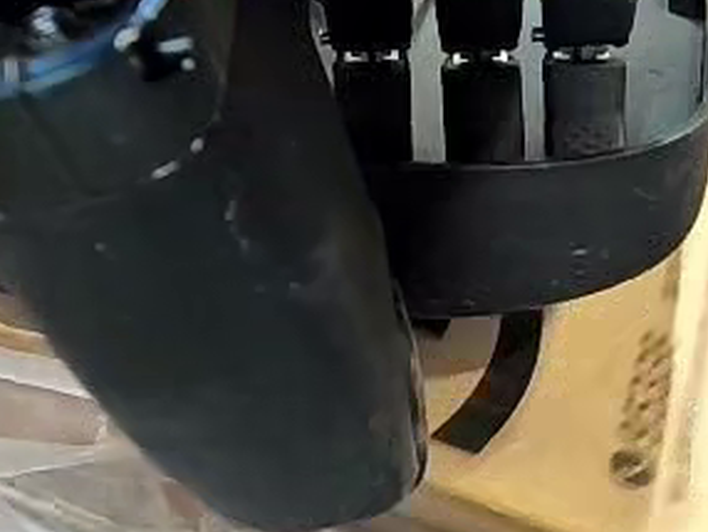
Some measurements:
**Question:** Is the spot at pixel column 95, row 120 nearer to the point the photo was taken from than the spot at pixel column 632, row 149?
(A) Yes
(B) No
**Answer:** A

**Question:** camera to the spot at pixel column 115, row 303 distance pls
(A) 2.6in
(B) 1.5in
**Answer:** A

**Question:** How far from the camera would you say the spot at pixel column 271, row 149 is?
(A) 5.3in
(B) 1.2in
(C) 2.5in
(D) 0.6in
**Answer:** C

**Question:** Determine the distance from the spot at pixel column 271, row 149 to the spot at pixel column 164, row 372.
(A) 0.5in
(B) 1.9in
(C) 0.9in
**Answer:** C

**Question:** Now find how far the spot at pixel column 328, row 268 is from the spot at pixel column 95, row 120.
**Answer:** 1.0in

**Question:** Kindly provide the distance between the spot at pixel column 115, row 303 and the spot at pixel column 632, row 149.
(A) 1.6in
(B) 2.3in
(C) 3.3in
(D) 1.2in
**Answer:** B

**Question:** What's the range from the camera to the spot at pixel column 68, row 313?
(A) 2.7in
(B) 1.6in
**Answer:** A

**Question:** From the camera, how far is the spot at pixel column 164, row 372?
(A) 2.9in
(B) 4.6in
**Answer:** A

